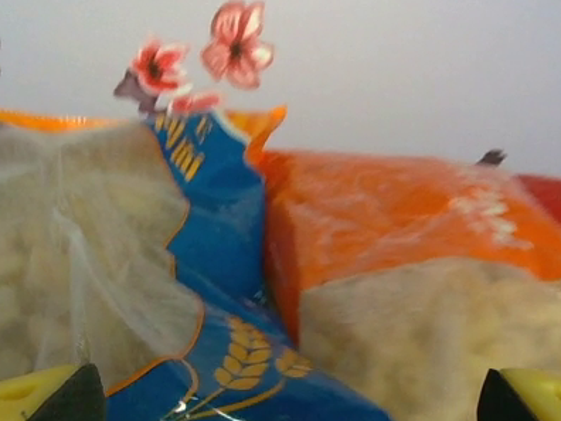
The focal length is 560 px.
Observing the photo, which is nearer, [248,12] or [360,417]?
[360,417]

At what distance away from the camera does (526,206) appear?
0.267 meters

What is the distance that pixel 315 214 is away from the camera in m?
0.246

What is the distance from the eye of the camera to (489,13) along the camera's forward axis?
1.555ft

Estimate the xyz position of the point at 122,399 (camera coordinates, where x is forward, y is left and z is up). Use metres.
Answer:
(0.128, 0.036, -0.043)

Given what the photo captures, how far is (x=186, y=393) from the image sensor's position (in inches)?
5.08

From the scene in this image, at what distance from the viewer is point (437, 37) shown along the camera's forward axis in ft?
1.553

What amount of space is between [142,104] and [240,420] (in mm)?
359

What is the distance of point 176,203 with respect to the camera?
0.705ft

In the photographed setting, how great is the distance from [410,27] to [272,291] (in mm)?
318

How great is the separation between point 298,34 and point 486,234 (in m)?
0.273

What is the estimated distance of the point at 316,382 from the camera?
14.2 centimetres

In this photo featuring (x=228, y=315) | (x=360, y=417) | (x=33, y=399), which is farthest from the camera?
(x=228, y=315)

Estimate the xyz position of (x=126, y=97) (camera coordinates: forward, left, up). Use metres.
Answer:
(0.438, 0.122, 0.090)

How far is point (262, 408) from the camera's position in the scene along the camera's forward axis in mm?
129

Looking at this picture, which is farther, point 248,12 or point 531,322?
point 248,12

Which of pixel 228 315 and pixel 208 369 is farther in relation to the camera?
pixel 228 315

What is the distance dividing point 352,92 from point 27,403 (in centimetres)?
43.4

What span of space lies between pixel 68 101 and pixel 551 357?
1.236 ft

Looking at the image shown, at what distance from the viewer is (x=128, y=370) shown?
5.30 inches

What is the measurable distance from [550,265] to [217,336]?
15.0 cm

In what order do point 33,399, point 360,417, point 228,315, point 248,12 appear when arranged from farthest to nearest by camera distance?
1. point 248,12
2. point 228,315
3. point 360,417
4. point 33,399

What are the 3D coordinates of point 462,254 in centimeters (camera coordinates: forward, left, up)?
(21.7, -7.1, -1.7)
